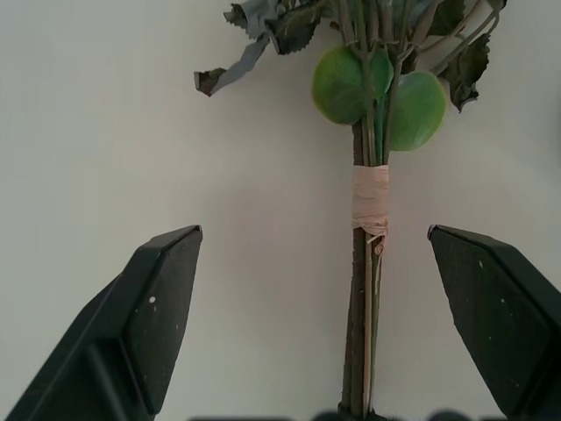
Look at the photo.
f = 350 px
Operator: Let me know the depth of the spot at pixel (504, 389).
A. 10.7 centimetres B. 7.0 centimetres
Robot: B
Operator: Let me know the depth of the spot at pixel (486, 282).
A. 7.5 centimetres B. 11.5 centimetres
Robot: A
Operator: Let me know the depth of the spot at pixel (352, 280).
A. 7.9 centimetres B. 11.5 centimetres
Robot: B
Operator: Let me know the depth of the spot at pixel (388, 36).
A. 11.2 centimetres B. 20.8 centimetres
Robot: A
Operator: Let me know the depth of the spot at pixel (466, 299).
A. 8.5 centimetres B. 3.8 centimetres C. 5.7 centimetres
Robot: A
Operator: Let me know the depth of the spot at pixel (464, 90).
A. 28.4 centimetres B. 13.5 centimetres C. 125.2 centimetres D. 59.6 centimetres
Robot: B
